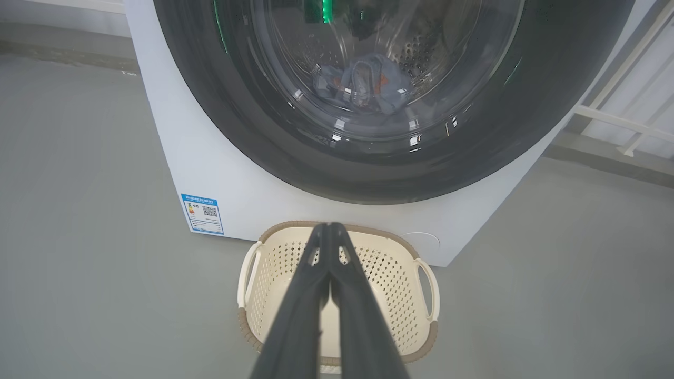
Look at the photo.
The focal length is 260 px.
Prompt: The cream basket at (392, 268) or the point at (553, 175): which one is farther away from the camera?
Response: The point at (553, 175).

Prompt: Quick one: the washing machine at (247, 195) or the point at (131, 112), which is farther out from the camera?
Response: The point at (131, 112).

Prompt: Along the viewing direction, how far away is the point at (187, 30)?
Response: 262 mm.

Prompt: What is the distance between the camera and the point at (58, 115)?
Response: 738 mm.

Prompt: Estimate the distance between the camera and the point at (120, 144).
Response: 706 mm.

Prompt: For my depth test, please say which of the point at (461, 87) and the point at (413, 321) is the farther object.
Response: The point at (413, 321).

